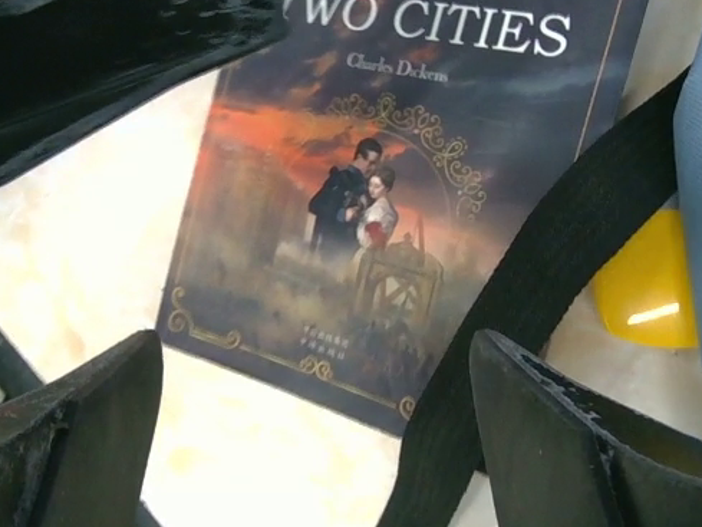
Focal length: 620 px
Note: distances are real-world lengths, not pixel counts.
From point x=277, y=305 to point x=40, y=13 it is 143 mm.
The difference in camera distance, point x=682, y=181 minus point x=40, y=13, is 76 mm.
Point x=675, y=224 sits 185 mm from the camera.
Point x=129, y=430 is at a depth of 121 mm.
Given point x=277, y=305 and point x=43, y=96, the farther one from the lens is point x=277, y=305.
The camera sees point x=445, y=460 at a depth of 202 mm.
